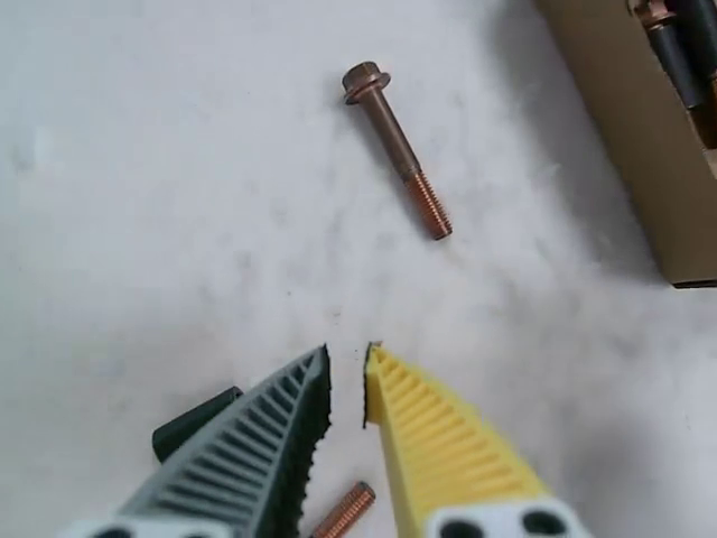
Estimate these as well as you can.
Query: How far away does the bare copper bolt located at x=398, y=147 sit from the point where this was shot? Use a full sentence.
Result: Judging by eye, the bare copper bolt located at x=398, y=147 is 8.1 inches from the camera.
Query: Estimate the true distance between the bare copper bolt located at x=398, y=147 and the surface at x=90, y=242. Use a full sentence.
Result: Between the bare copper bolt located at x=398, y=147 and the surface at x=90, y=242, the distance is 5.1 inches.
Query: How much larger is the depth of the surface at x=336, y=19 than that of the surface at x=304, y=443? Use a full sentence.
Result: Seen from the camera, the surface at x=336, y=19 lies further off than the surface at x=304, y=443 by about 4.6 inches.
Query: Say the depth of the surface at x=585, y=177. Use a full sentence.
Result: The range from the camera to the surface at x=585, y=177 is 8.5 inches.
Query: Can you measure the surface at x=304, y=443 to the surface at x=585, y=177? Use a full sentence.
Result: A straight line from the surface at x=304, y=443 to the surface at x=585, y=177 would be 6.8 inches long.
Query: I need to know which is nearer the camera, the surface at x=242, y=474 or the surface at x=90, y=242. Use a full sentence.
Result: Of the surface at x=242, y=474 and the surface at x=90, y=242, nearest the camera position is the surface at x=242, y=474.
